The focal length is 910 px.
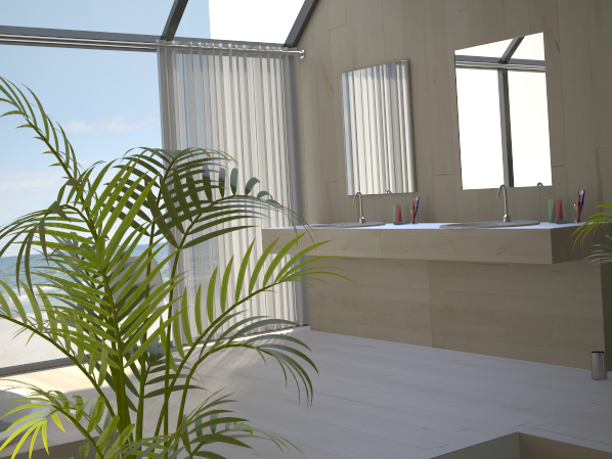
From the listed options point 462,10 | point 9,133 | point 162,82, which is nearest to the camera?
point 462,10

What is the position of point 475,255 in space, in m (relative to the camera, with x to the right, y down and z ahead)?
(0.91, 0.13, 4.96)

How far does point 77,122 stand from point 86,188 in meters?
1.20

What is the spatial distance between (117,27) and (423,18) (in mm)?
11376

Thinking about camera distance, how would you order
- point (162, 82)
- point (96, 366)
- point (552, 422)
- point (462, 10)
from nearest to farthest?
point (96, 366)
point (552, 422)
point (462, 10)
point (162, 82)

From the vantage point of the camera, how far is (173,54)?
6.07 meters

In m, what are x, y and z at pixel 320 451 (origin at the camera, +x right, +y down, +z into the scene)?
(0.06, 0.87, 3.62)

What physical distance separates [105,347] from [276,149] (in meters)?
4.93

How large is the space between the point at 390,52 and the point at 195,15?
11.2 meters

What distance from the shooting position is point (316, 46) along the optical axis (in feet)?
21.9

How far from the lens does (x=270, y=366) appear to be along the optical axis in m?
5.40

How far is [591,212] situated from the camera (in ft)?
16.5

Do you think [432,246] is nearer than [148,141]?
Yes

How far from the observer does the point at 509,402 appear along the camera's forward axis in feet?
14.1

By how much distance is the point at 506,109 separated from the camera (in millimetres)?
5395

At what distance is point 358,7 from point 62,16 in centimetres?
1084

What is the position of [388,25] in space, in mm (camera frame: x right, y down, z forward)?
(552, -1375, 6080)

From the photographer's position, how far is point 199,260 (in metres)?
6.23

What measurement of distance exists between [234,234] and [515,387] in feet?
8.20

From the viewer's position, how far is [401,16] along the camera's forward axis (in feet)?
19.6

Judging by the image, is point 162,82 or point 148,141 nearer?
point 162,82

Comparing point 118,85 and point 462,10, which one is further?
point 118,85

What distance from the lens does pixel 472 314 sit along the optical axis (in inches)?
218
